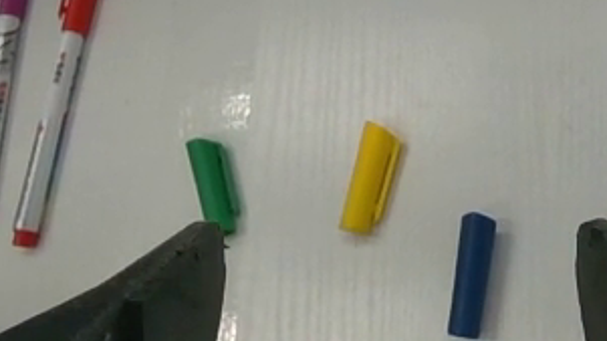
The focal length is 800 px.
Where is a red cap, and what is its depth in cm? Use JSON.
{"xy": [79, 1], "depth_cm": 36.9}
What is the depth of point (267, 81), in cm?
32.9
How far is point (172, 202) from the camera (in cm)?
33.2
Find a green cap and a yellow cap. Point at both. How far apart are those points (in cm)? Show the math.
Green cap: pixel (210, 162), depth ≈ 31.9 cm
Yellow cap: pixel (380, 148), depth ≈ 29.3 cm
Difference in the image plane ≈ 6.9 cm
Depth difference = 31.9 - 29.3 = 2.6 cm
Straight-line distance = sqrt(difference in the image plane^2 + depth difference^2) = sqrt(6.9^2 + 2.6^2) = 7.4 cm
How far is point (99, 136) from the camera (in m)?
0.355
